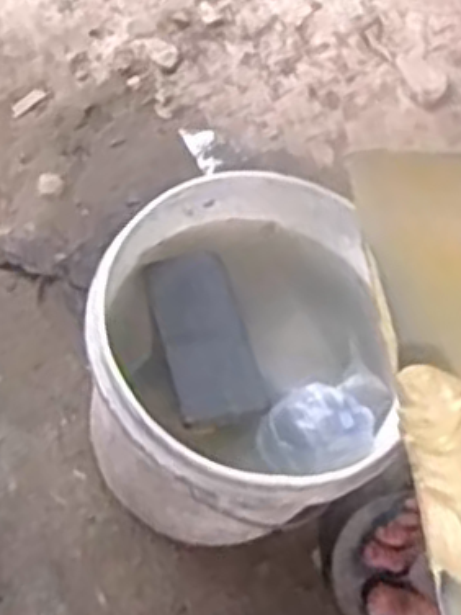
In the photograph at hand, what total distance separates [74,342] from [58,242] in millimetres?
109

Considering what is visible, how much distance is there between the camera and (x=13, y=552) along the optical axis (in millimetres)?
915

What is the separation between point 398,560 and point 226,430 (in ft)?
0.77

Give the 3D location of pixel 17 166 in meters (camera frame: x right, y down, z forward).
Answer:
(-0.227, -0.151, 1.081)

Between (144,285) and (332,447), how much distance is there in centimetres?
20.3

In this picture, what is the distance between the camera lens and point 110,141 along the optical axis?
110.3 cm

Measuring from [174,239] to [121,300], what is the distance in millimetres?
69

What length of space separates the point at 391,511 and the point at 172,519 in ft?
0.69

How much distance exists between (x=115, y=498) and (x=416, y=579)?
0.903ft

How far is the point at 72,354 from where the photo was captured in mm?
998

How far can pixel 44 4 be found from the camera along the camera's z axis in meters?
1.17

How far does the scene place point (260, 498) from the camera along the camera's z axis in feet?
2.45

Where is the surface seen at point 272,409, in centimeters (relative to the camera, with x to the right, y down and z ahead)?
(3.1, 7.8, 80.6)

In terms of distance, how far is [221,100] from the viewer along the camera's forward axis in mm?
1150

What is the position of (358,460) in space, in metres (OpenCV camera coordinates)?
(0.091, 0.109, 0.758)

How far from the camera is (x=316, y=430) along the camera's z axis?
766 millimetres

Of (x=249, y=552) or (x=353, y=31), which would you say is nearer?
(x=249, y=552)

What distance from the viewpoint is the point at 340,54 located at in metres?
1.21

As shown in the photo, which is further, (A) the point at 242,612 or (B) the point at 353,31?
(B) the point at 353,31

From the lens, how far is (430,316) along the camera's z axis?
205mm
